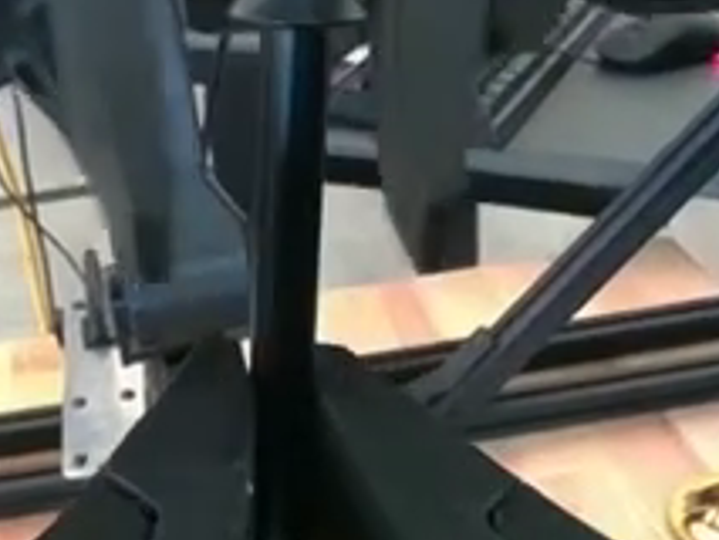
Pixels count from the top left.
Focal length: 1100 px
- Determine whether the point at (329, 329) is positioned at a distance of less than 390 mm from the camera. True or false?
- false
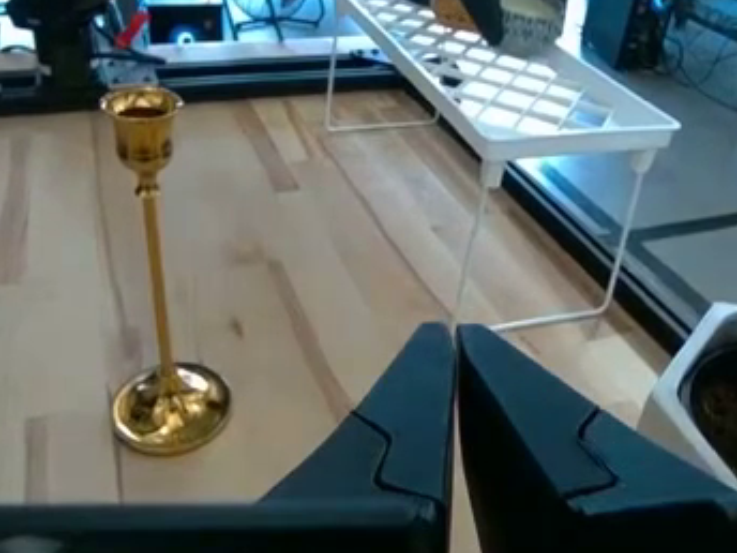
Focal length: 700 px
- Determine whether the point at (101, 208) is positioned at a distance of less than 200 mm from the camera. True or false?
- false
